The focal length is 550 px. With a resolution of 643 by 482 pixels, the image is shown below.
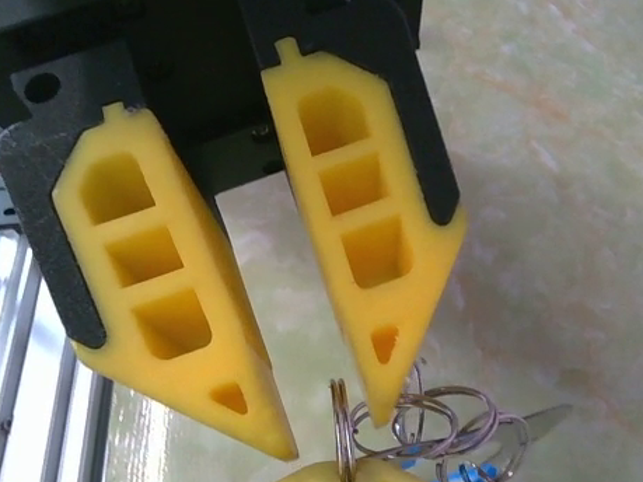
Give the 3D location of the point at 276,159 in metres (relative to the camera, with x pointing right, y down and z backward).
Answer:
(-0.012, -0.022, -0.151)

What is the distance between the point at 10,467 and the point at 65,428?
30 mm

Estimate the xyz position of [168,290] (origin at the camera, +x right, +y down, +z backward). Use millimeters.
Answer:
(-24, 8, -88)

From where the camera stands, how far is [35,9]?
0.094m

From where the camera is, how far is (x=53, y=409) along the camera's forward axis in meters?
0.284

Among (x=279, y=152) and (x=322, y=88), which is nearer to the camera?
(x=322, y=88)

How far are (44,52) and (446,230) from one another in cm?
7.6

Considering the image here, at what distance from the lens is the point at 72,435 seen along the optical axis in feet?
0.905

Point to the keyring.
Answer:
(342,423)

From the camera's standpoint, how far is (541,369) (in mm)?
280

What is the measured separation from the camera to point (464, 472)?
0.830ft

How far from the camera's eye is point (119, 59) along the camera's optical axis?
0.097 metres

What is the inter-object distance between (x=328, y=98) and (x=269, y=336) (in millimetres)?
218

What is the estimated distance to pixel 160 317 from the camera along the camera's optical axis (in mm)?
92

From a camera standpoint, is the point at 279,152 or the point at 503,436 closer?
the point at 279,152

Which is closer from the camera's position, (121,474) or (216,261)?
(216,261)

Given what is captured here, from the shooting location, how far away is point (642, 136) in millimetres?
366

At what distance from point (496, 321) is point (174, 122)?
22.5 cm
